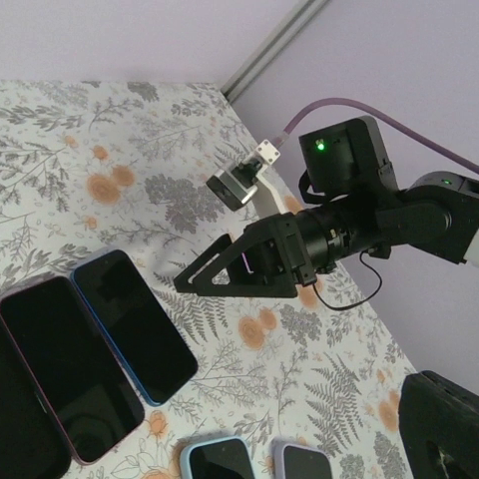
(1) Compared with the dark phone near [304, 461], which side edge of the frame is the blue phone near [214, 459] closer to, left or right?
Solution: left
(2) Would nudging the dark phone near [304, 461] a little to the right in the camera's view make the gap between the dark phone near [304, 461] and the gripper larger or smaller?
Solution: larger
